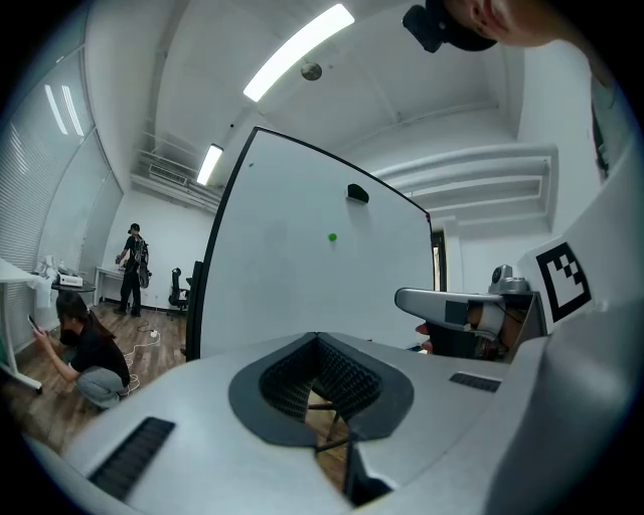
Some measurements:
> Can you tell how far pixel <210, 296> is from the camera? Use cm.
36.2cm
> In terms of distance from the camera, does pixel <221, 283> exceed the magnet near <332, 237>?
no
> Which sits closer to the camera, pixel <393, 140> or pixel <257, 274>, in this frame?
pixel <257, 274>
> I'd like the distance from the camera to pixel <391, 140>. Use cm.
155.0cm
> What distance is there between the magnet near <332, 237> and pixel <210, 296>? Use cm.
44.5cm
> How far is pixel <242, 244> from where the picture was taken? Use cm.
42.3cm
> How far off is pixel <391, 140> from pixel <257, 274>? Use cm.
220.1cm
